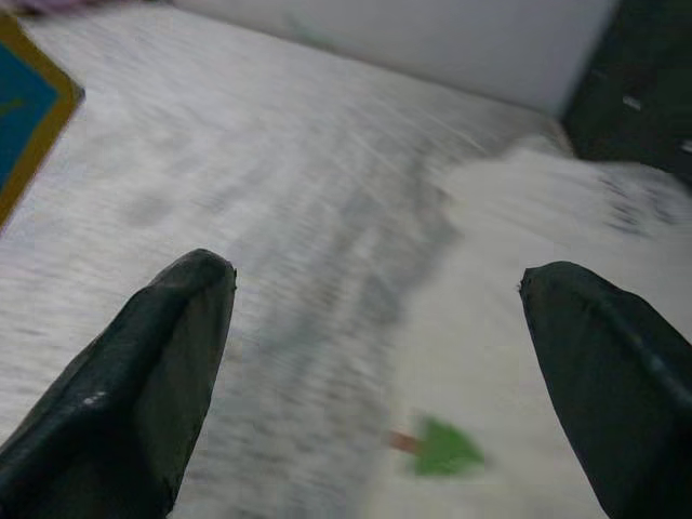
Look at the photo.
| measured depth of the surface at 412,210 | 26.4 inches |
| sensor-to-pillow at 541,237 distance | 14.9 inches |
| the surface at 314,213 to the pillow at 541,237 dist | 12.4 inches |
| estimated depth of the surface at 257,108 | 33.9 inches |
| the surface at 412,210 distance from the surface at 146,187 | 14.8 inches |
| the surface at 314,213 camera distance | 24.0 inches |
